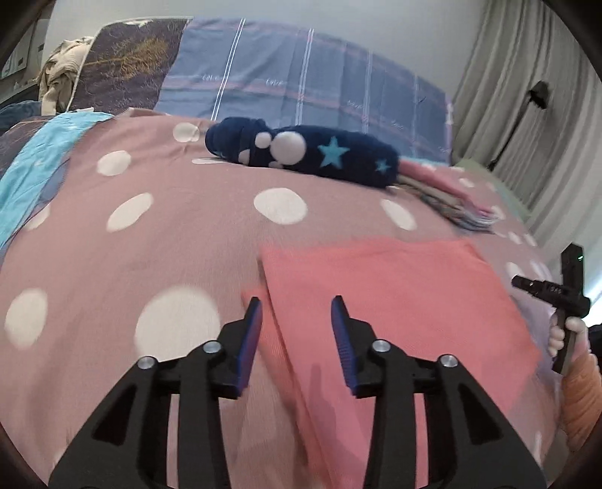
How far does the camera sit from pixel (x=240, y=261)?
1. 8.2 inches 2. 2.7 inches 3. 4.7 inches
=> 1
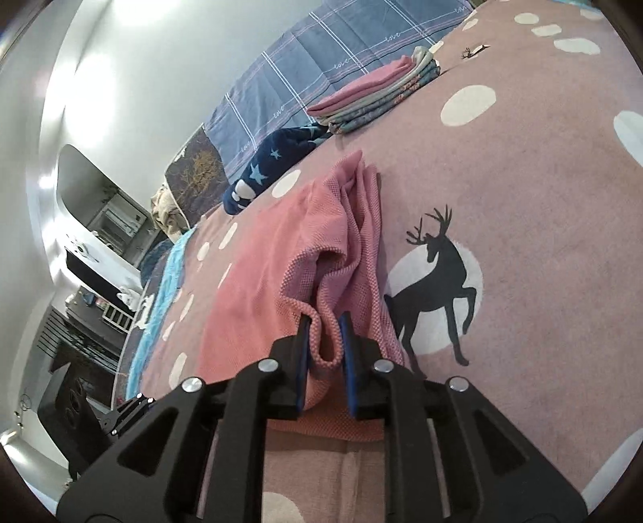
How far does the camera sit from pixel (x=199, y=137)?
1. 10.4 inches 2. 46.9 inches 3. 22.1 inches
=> 2
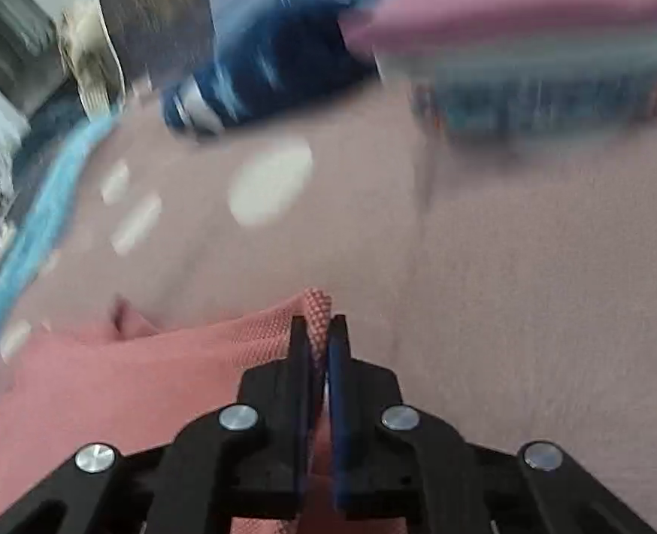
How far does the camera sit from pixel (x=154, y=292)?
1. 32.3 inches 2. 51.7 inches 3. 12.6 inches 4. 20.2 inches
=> 3
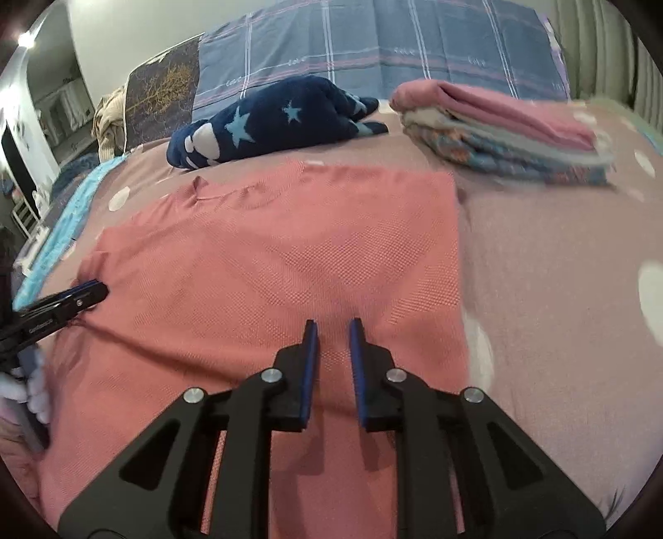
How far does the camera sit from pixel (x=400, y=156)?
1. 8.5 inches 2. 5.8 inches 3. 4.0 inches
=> 1
